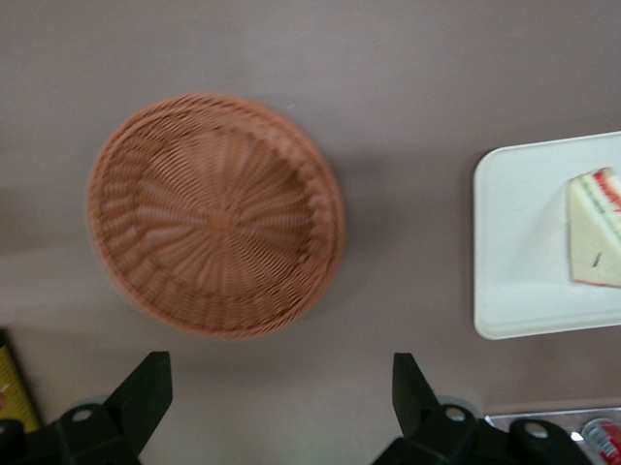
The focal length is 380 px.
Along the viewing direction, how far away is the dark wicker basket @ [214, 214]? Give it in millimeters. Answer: 464 mm
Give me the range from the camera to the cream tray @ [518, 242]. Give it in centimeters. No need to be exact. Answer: 49 cm
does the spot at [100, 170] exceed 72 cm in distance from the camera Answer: no
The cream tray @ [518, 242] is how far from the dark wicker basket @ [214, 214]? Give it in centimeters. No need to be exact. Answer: 39 cm
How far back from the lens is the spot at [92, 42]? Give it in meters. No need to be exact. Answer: 0.41 m
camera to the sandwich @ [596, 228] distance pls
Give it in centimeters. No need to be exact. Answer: 48 cm
